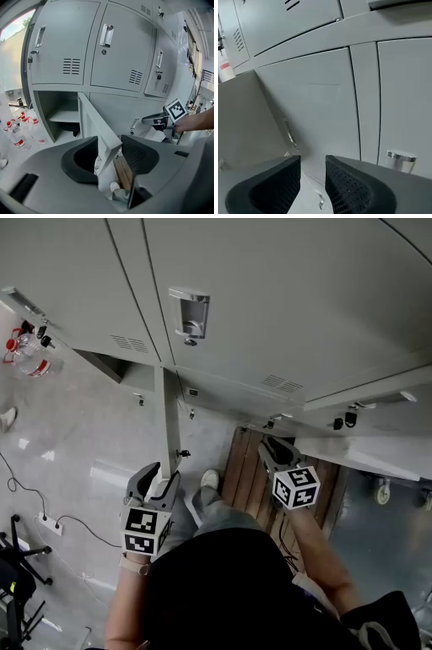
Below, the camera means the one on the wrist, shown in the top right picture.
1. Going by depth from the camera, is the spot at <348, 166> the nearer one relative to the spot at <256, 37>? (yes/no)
yes
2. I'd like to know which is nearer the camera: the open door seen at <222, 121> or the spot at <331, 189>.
the spot at <331, 189>
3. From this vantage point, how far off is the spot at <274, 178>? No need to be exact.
7 centimetres
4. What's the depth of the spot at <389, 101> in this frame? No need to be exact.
13 centimetres
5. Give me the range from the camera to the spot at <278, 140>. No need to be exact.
41 centimetres
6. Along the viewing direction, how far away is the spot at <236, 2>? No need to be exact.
20 centimetres
